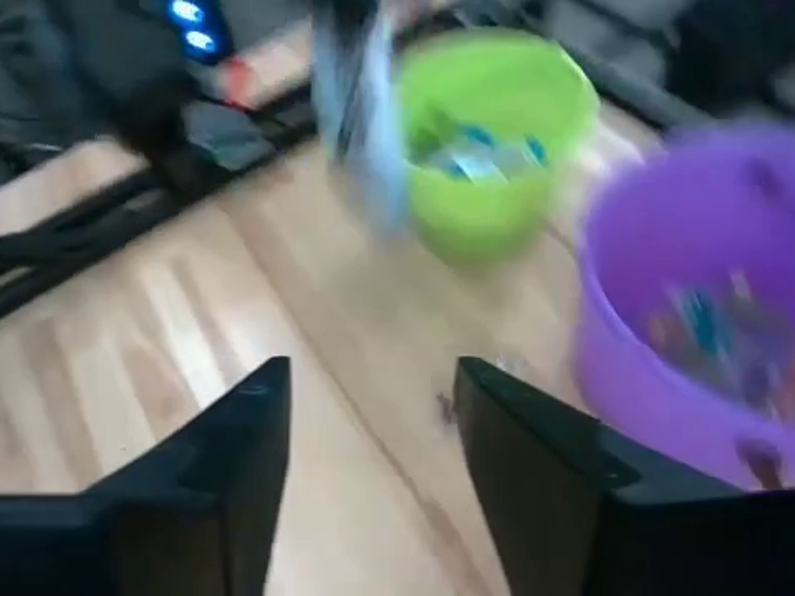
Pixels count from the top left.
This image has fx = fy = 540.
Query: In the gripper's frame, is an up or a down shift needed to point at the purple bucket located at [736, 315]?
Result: down
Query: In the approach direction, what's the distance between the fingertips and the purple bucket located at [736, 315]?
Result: 226 mm
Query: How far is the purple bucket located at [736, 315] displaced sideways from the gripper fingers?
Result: 251 mm right
